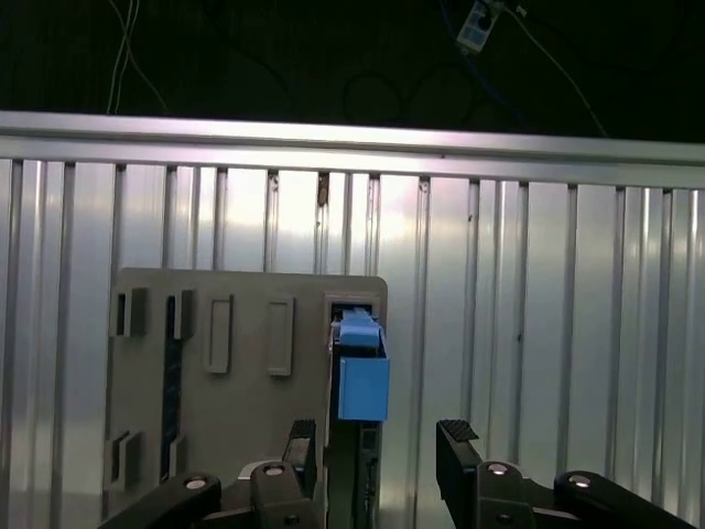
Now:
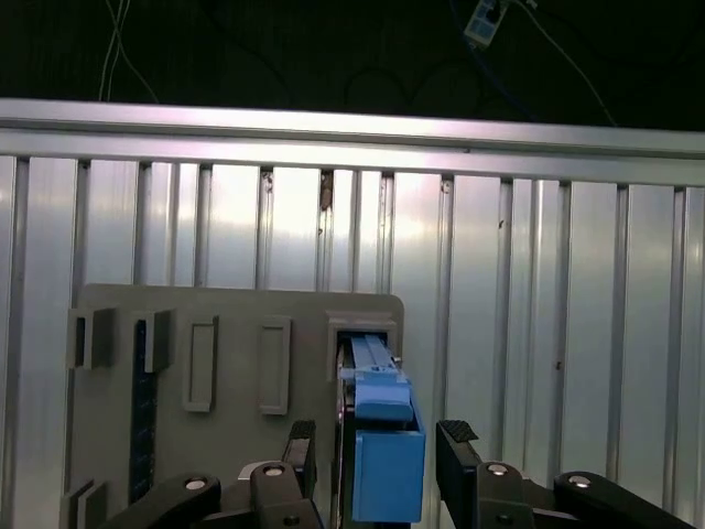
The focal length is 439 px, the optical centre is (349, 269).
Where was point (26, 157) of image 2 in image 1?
[73, 162]
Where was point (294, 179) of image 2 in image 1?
[296, 180]
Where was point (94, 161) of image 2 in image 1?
[129, 165]
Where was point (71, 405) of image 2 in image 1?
[109, 369]
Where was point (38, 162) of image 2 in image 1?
[82, 166]
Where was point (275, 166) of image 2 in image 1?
[281, 170]
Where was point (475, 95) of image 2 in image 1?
[467, 98]
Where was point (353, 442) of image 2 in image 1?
[338, 363]
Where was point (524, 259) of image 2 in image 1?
[490, 247]
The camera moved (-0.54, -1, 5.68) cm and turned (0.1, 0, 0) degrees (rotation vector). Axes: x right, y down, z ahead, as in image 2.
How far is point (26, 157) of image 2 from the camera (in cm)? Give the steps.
Same point in image 1: (73, 162)
Lens distortion: small
Without the rotation = (73, 162) rotated by (-0.1, 0, 0) degrees = (73, 163)
Disparity in x = 73 - 26 = 47 px
Pixels from centre = 73 - 349 = -276 px
Depth = (focal length · move right - pixels from centre · move ahead) / disparity = (439 · (-0.54) - (-276) · 5.68) / 47 = (-237.06 - (-1567.68)) / 47 = 1330.62 / 47 = 28.3 cm
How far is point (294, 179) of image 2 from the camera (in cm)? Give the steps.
Same point in image 1: (296, 180)
Lens distortion: small
Without the rotation = (296, 180) rotated by (-0.1, 0, 0) degrees = (296, 181)
Disparity in x = 296 - 294 = 2 px, too small to triangulate
Estimated depth ≈ 28.9 cm
